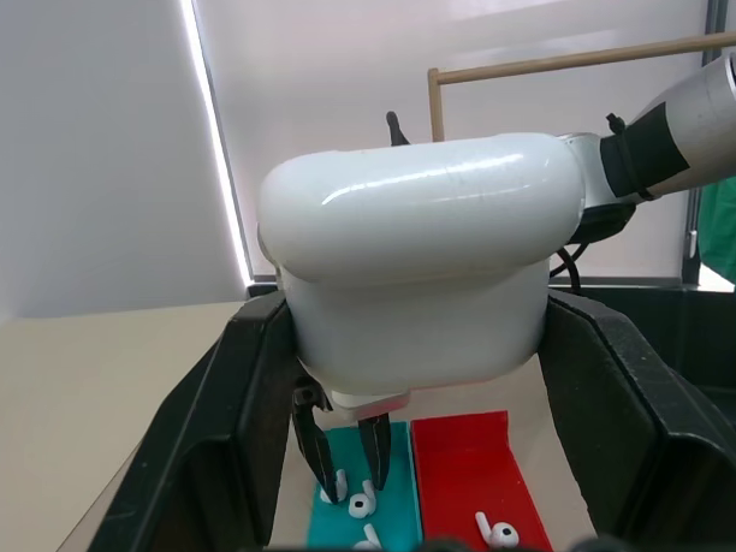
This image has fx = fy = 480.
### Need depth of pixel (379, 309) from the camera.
0.087 m

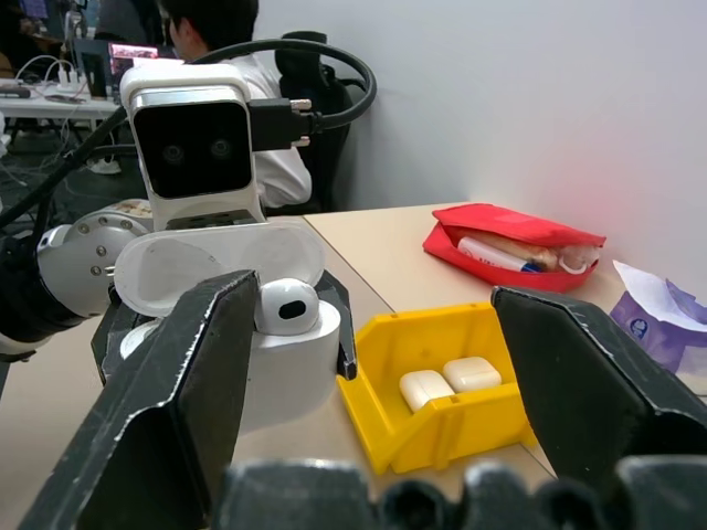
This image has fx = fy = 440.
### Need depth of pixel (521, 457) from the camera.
0.350 m

